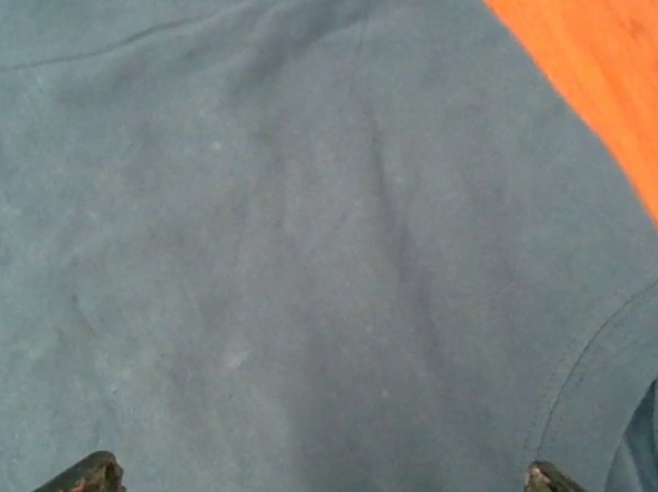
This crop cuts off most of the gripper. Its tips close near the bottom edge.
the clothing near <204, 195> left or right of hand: Left.
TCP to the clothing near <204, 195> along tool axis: 3.4 inches.
